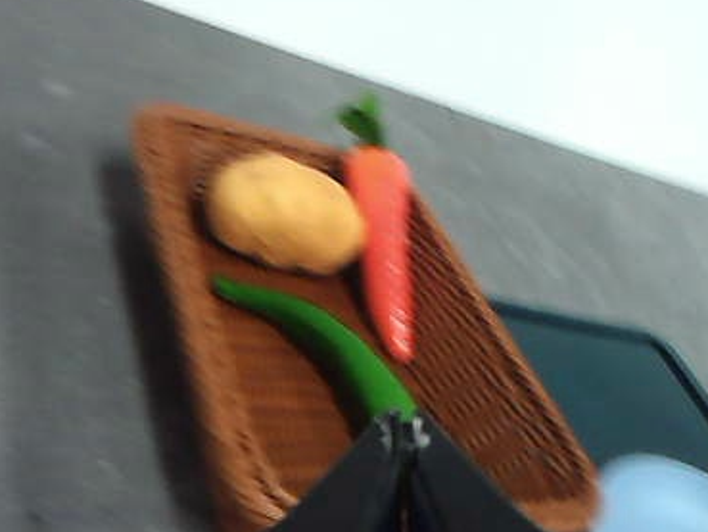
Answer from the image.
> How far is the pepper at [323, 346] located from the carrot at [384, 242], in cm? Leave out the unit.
9.2
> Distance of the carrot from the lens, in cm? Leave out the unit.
51.5
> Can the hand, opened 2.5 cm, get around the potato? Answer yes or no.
No
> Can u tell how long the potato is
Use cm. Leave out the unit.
9.5
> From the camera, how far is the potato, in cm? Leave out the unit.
47.7
